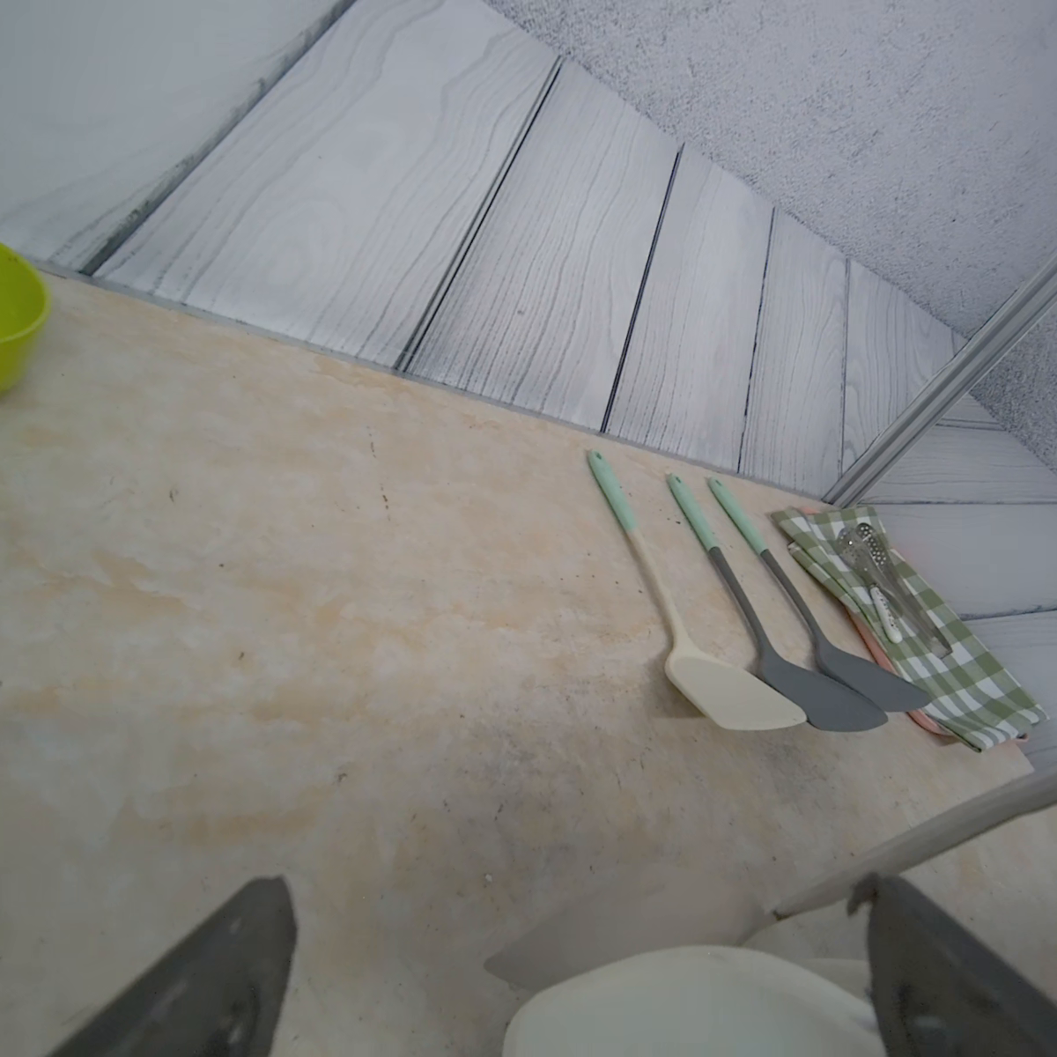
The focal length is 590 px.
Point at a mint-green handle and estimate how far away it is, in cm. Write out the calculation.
Location: (724, 497)
Edges: (711, 477), (763, 550)
Span in the image = √((763 − 711)² + (550 − 477)²) = 90 px
Actual span ≈ 10.1 cm
Distance from the camera = focal length × actual span / span in the image = 590 × 10.1 / 90 = 66.2 cm
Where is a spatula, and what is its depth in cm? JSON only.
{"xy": [729, 695], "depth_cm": 41.8}
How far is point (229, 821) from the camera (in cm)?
24.3
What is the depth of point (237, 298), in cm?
43.7
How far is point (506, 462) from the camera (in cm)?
50.9
